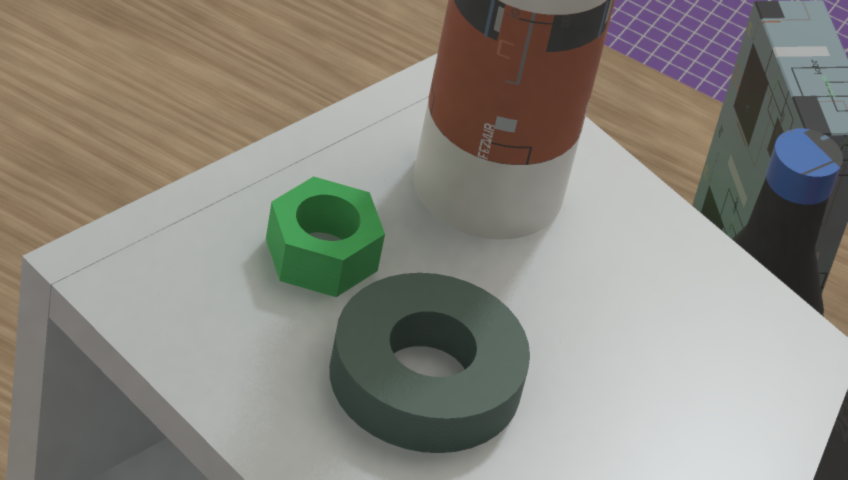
Tell me the distance from the camera to the nut at (328,217).
roughly 1091 mm
What depth would a depth sensor at the camera report for the spot at pixel (407,179)?
roughly 1124 mm
Which is nearest the camera out of the spot at pixel (151,476) and the spot at pixel (706,207)?
the spot at pixel (151,476)
Please report the distance between the lens and the spot at pixel (97,346).
roughly 1049 mm
Can you tell how far the spot at pixel (69,353) is from the camera?
roughly 1095 mm
